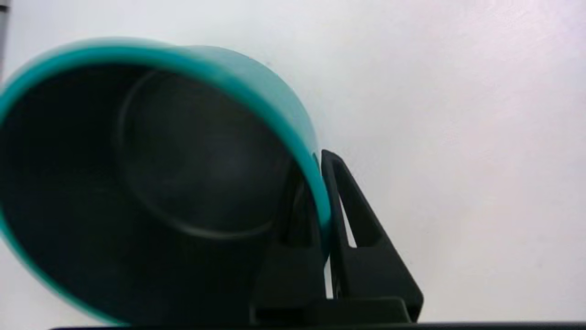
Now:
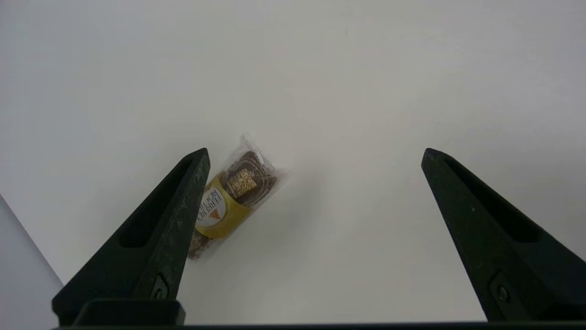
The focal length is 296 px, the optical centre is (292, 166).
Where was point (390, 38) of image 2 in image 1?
out of view
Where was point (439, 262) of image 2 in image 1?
out of view
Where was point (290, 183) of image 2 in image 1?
out of view
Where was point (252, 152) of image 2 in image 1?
out of view
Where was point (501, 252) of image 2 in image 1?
on the gripper
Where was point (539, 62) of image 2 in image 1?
out of view
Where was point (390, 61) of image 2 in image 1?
out of view
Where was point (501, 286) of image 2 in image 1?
on the gripper
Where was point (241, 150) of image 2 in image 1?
out of view
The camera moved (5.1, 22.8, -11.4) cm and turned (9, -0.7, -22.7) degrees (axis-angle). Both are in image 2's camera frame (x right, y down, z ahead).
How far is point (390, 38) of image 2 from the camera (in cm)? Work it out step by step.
In image 1: out of view, so can't triangulate
Depth ≈ 24.2 cm
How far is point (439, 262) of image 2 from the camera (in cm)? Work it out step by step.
In image 1: out of view, so can't triangulate
Depth ≈ 23.8 cm
